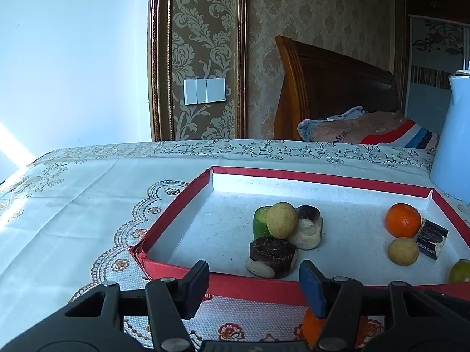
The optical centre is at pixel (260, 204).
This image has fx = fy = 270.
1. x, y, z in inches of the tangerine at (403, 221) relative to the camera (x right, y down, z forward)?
6.3, 0.8, 10.0
